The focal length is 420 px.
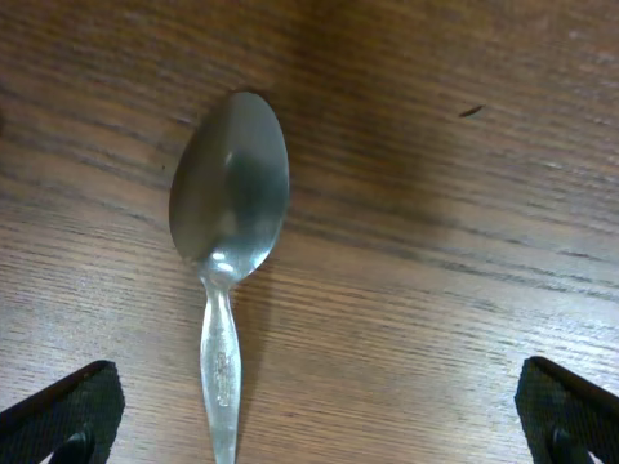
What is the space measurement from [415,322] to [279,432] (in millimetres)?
63

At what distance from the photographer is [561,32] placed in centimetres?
9.0

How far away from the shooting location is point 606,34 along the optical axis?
89 millimetres

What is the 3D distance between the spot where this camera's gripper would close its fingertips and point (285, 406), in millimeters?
50

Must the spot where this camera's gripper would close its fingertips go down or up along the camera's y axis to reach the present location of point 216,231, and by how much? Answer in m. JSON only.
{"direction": "up", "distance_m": 0.034}

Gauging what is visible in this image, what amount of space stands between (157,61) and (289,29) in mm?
31

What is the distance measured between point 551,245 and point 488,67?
0.051m

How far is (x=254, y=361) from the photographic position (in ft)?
0.430

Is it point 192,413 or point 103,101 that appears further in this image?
point 192,413

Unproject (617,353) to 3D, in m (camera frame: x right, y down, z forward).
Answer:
(0.094, 0.037, 0.123)

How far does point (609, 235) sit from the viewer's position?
0.354 ft

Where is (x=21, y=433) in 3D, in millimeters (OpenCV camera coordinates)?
(-45, 32, 66)

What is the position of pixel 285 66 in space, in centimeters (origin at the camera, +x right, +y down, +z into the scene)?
(-0.5, -3.8, 9.6)

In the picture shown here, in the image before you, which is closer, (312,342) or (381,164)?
(381,164)

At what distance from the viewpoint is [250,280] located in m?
0.119

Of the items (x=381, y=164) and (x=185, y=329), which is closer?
(x=381, y=164)

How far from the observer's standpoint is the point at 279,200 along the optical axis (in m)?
0.100

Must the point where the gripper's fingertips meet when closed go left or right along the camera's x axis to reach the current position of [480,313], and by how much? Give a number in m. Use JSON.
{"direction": "right", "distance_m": 0.048}

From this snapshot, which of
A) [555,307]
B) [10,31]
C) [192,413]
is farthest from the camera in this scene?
[192,413]

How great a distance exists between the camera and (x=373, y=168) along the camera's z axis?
0.341 ft

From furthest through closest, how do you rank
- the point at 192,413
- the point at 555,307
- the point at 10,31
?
the point at 192,413 → the point at 555,307 → the point at 10,31

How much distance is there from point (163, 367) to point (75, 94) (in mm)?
83

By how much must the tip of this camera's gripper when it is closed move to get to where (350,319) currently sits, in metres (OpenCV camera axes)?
(0.010, -0.008, 0.028)

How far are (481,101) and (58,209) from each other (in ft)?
0.364

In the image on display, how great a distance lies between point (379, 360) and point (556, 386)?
0.188ft

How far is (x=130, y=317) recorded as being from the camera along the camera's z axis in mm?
126

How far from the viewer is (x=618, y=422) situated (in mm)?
63
